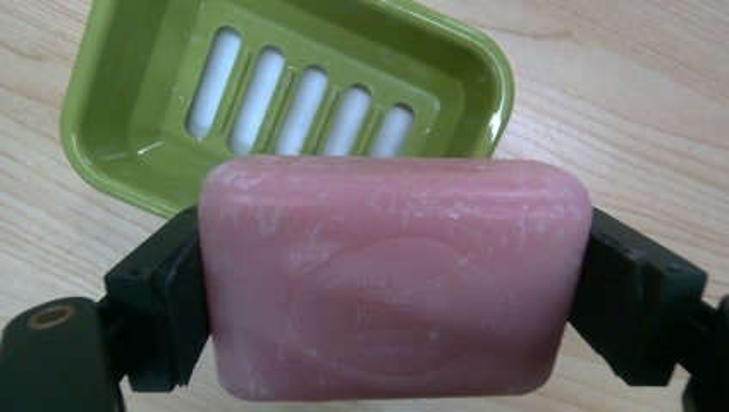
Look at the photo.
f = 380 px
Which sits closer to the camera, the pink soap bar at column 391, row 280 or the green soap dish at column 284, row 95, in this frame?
The pink soap bar
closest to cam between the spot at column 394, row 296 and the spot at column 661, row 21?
The spot at column 394, row 296
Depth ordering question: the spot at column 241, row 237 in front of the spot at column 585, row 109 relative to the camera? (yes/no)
Yes
